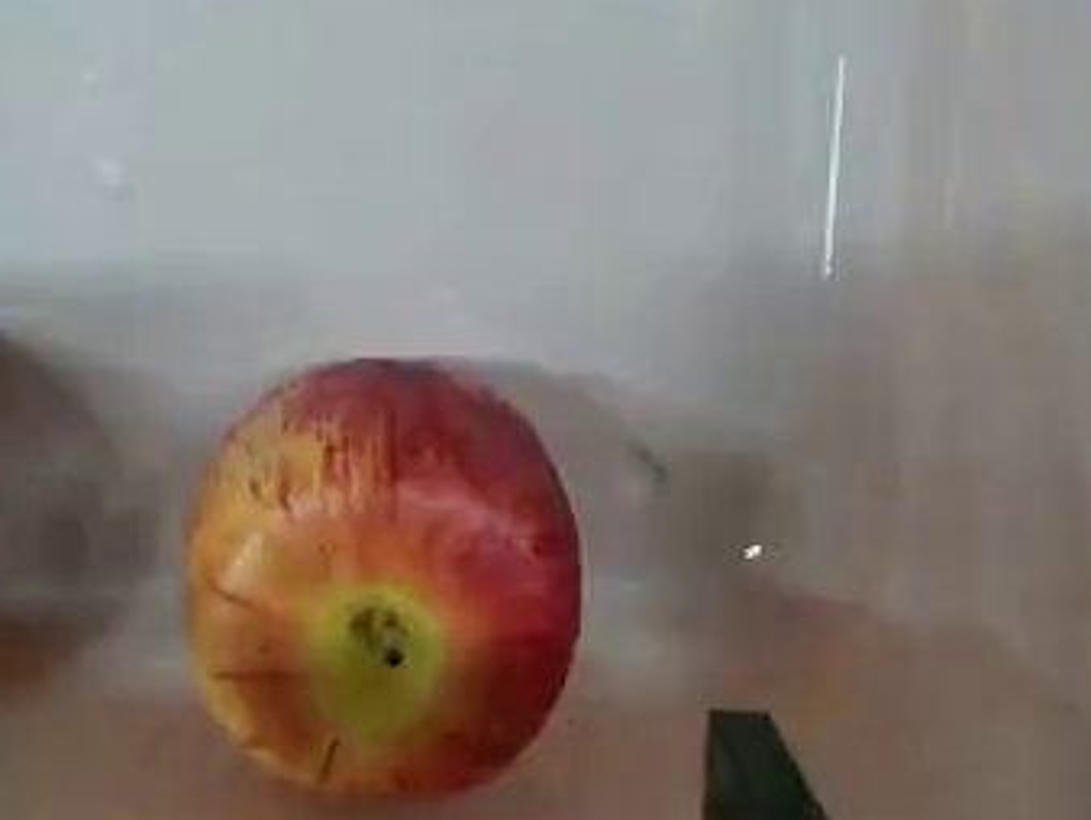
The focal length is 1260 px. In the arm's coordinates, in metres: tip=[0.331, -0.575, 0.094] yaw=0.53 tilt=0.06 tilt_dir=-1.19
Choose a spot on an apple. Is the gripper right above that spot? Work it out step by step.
Apple: at (379, 569)
Spot straight below the gripper: (367, 632)
Gap right in the image ≈ 0.002 m
Gap up in the image ≈ 0.009 m
Image right, in the arm's axes = (cos(yaw), sin(yaw)) = (cos(0.53), sin(0.53)) = (0.863, 0.506)
Image up, in the arm's axes = (-sin(yaw), cos(yaw)) = (-0.506, 0.863)
Move = gap right * image right + gap up * image up = 0.002 * (0.863, 0.506) + 0.009 * (-0.506, 0.863) = (-0.003, 0.009) m
Goal = tip + move = (0.331, -0.575) + (-0.003, 0.009) = (0.328, -0.566) m
Length of the move = sqrt((-0.003)^2 + 0.009^2) = 0.009 m
Lined up (within 0.02 m)? 0.009 < 0.02, so yes
